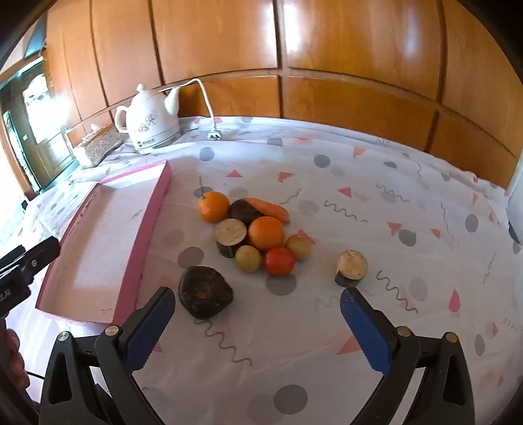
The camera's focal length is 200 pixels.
Does the small red tomato at (278, 262) stretch wider than 0.07 metres? Answer yes or no. no
Distance from the carrot at (267, 208) to the pink-rimmed shallow tray at (91, 283), in meters? 0.254 metres
